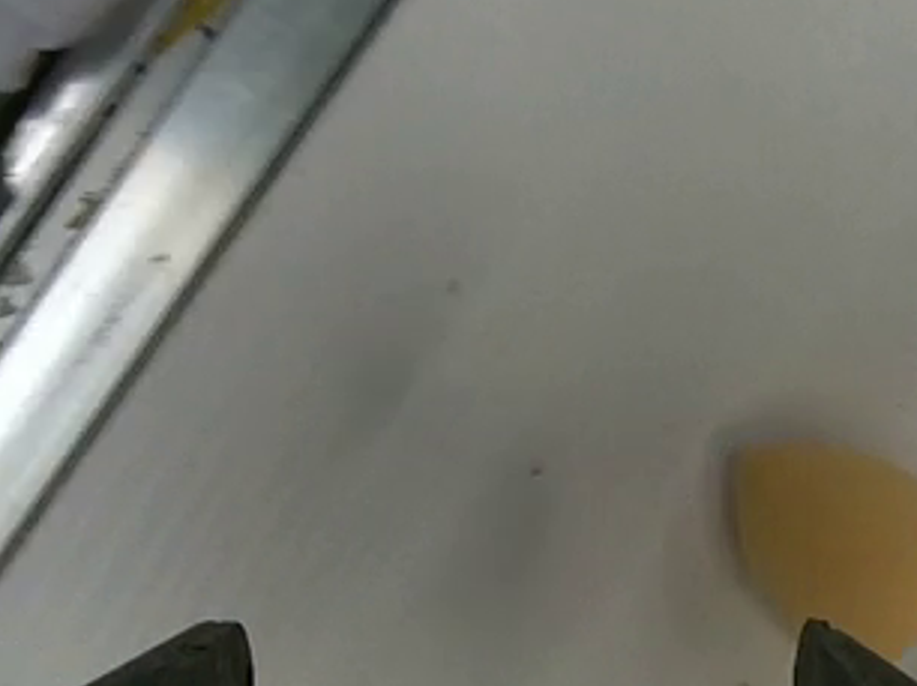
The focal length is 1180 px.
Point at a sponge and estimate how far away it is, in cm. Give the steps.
Location: (849, 540)
Opposite edges: (773, 604), (903, 475)
Apparent span = √((903 − 773)² + (604 − 475)²) = 183 px
Physical span ≈ 3.4 cm
Depth = focal length × physical span ÷ apparent span = 1180 × 3.4 ÷ 183 = 21.9 cm
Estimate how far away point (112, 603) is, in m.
0.211
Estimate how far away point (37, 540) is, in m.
0.205
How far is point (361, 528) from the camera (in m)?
0.220
